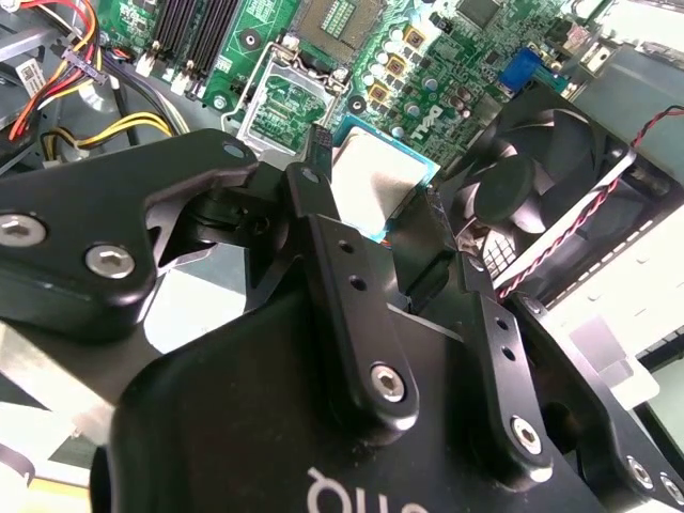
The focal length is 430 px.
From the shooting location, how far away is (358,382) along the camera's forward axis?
0.065 metres

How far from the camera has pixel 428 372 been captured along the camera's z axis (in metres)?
0.085

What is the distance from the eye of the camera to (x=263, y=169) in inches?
4.72

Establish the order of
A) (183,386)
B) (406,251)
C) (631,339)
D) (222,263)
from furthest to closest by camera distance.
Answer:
(631,339)
(222,263)
(406,251)
(183,386)

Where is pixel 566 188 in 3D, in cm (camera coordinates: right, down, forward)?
(9.2, -2.7, 17.0)

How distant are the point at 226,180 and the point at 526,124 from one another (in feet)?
0.567

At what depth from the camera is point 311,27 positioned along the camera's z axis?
242 millimetres

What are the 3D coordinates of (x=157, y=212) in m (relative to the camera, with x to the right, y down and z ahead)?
(-0.037, -0.009, 0.086)

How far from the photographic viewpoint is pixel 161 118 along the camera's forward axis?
0.848ft

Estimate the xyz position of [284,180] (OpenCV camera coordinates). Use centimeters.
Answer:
(-1.5, -2.0, 11.4)

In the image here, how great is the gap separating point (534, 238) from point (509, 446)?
11.9 centimetres

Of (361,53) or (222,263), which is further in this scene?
(361,53)

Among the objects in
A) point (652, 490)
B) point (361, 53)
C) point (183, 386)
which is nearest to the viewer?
point (183, 386)

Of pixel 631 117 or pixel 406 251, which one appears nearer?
pixel 406 251

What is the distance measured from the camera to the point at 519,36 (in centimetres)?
24.9

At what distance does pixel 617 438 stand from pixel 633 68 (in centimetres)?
18.7

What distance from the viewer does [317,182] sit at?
0.381 feet

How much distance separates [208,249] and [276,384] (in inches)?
2.07

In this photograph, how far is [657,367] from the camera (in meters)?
1.354

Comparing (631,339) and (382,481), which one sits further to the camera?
(631,339)

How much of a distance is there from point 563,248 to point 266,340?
0.464ft

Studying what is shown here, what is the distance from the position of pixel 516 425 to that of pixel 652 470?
0.147 ft

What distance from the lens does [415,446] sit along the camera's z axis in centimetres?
6.9
